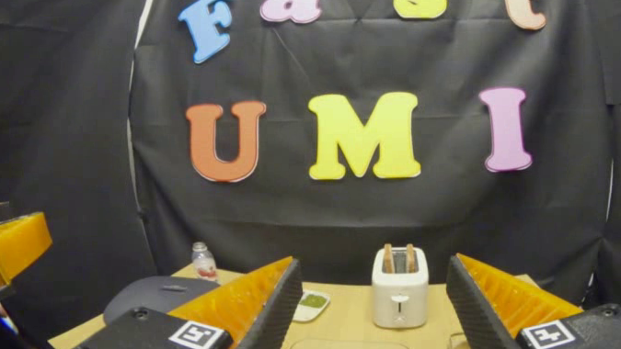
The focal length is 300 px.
checking depth order, the spot at pixel (373, 247) or the spot at pixel (418, 277) nearer the camera? Reply in plain English.
The spot at pixel (418, 277).
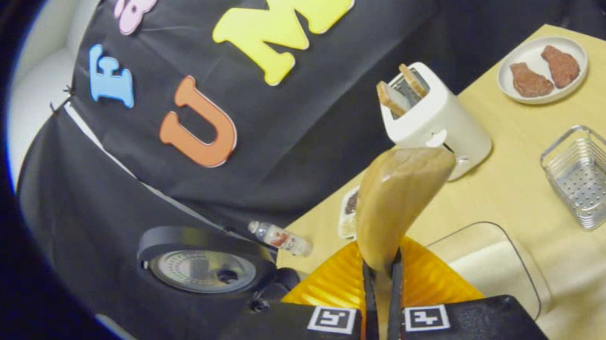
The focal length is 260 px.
checking depth order, the spot at pixel (206, 111) or the spot at pixel (334, 284) nearer the camera? Reply in plain English.
The spot at pixel (334, 284).
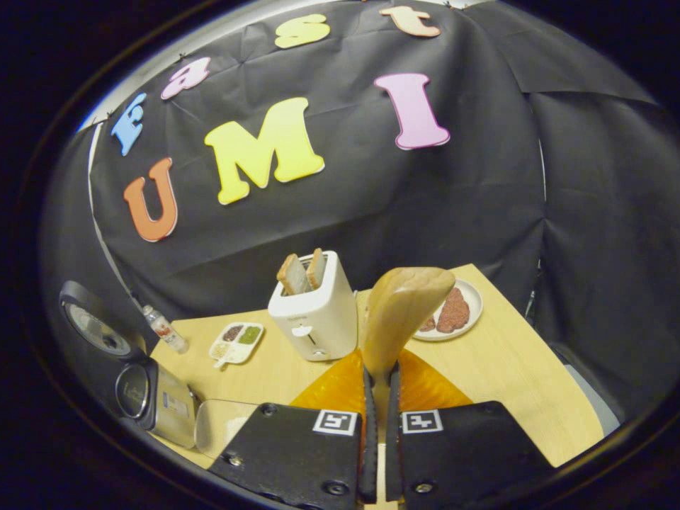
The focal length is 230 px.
checking depth order, the spot at pixel (261, 129) or the spot at pixel (330, 350) nearer the camera? Reply in plain English.
The spot at pixel (330, 350).
